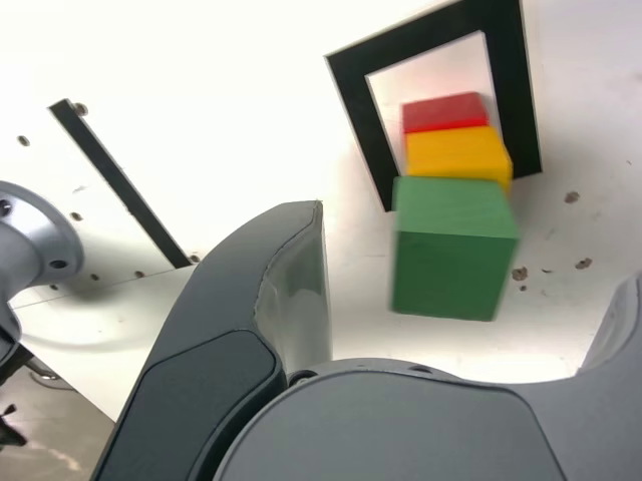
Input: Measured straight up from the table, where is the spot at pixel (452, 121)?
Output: around 3.7 cm
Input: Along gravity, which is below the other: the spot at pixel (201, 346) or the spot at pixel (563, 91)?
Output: the spot at pixel (563, 91)
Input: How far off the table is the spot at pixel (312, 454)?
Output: around 20.6 cm
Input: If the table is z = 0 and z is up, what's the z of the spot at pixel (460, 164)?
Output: around 7.6 cm
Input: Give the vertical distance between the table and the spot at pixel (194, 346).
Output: around 18.8 cm
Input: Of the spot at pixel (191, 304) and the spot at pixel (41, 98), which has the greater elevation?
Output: the spot at pixel (191, 304)
